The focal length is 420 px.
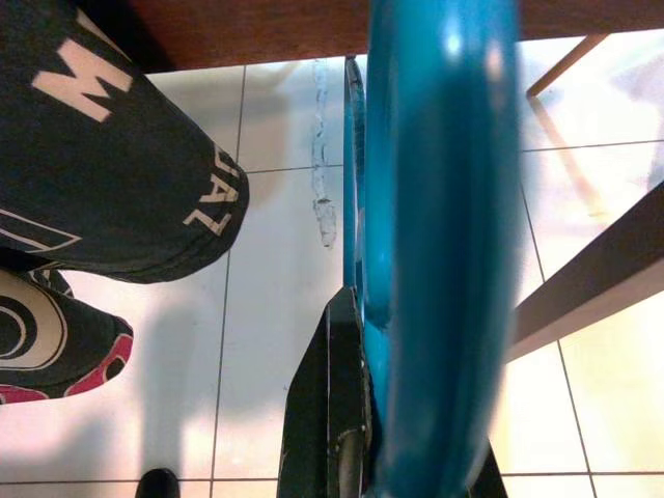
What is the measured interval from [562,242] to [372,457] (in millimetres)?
748

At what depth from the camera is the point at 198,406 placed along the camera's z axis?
2.123ft

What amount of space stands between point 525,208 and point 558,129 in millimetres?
178

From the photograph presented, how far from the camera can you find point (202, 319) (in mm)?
705

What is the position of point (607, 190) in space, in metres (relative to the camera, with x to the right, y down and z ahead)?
(0.480, -0.086, 0.726)

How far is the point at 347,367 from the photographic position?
0.232 ft

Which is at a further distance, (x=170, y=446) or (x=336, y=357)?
(x=170, y=446)

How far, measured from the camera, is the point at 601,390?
1.996ft

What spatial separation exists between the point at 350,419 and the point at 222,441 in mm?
646

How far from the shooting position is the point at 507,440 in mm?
598

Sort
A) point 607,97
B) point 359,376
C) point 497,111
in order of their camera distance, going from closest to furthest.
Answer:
1. point 497,111
2. point 359,376
3. point 607,97

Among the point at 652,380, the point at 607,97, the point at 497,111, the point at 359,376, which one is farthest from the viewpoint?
the point at 607,97

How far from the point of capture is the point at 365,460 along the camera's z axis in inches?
2.45

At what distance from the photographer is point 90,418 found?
0.65 metres

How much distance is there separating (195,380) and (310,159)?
44.8 centimetres

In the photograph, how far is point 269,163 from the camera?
82.2 cm

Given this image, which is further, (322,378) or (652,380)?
(652,380)

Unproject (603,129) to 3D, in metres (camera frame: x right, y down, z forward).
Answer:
(0.504, -0.205, 0.774)

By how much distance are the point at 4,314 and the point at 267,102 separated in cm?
80.9

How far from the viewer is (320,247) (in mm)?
743

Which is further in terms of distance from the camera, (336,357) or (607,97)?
(607,97)

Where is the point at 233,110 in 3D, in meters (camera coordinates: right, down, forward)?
(-0.208, -0.274, 0.885)
